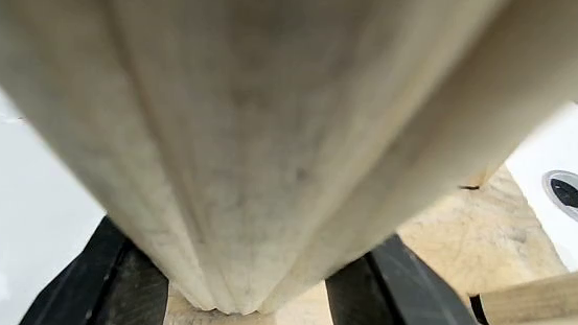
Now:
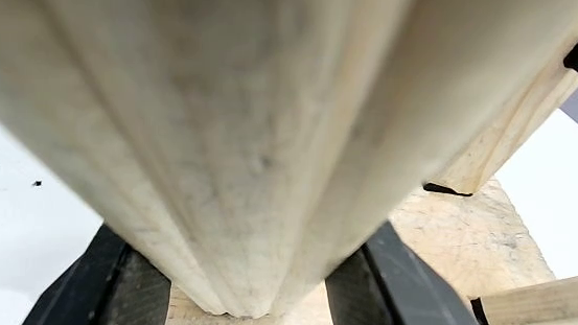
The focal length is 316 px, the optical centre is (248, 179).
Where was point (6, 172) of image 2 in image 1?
out of view
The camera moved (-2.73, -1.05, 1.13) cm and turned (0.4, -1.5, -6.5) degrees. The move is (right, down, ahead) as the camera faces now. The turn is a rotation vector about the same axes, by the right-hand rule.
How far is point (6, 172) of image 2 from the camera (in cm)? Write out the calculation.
Match in image 1: out of view, so can't triangulate
Depth ≈ 19.5 cm
